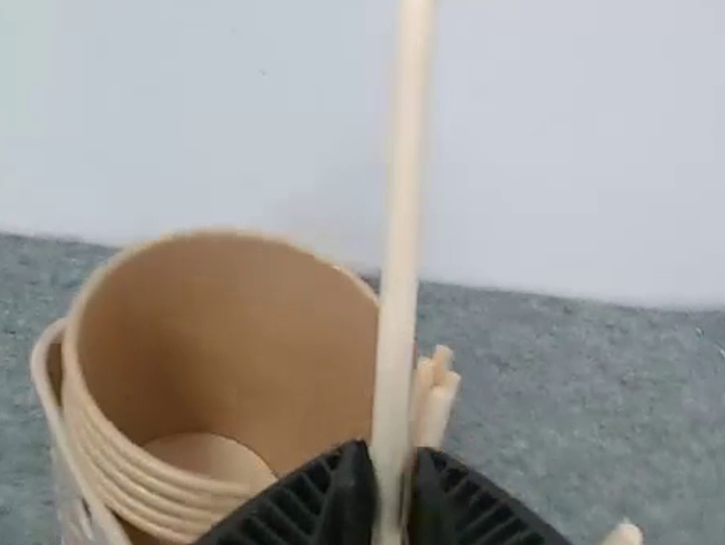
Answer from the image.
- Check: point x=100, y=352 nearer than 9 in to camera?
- yep
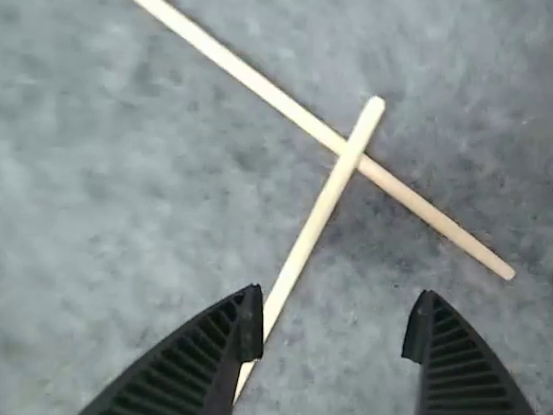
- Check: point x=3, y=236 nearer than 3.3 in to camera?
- nope
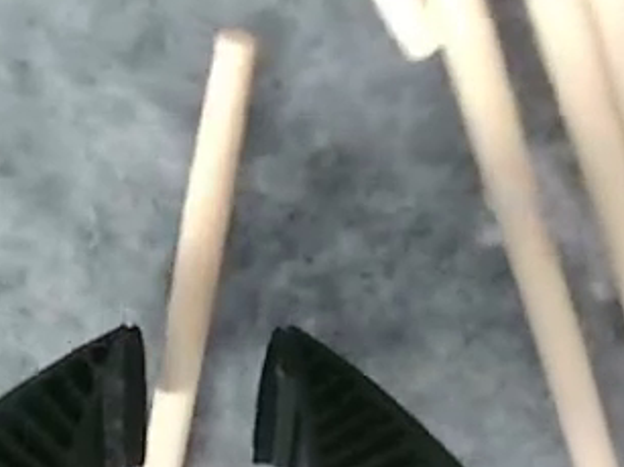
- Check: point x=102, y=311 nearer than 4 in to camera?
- nope
